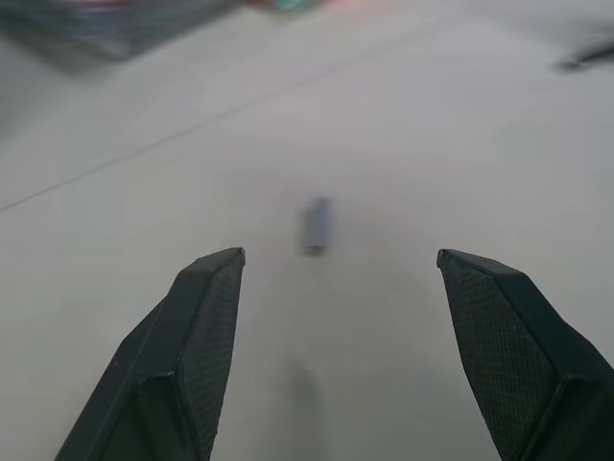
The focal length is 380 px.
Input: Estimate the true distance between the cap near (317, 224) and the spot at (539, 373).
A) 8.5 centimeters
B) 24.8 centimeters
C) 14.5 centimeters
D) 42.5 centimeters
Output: C
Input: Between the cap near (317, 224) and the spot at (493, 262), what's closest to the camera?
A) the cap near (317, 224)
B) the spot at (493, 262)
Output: B
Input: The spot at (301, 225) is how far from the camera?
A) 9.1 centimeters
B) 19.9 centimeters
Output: B
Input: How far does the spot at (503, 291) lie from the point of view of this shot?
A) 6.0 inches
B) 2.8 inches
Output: B
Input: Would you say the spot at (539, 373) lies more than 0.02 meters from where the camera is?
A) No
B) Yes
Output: B
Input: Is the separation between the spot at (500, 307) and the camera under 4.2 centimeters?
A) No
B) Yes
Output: A
